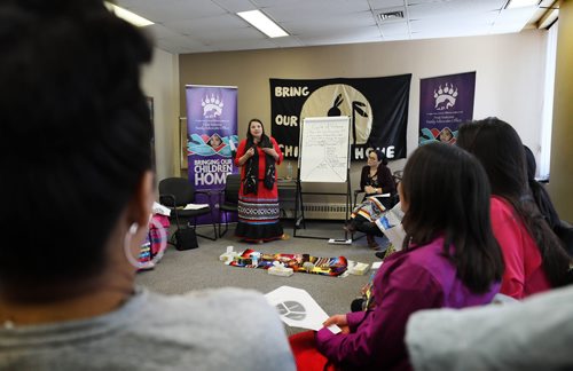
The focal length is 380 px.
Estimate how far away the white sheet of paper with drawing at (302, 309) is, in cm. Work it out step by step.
Edges: (265, 294), (340, 331)
Real size ≈ 41.7 cm
Apparent size = √((340 - 265)² + (331 - 294)²) = 84 px
Distance = focal length × real size / apparent size = 380 × 41.7 / 84 = 188.6 cm
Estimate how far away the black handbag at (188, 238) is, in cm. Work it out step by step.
Edges: (186, 225), (186, 250)
Real size ≈ 28.7 cm
Apparent size = 250 - 225 = 25 px
Distance = focal length × real size / apparent size = 380 × 28.7 / 25 = 436.2 cm
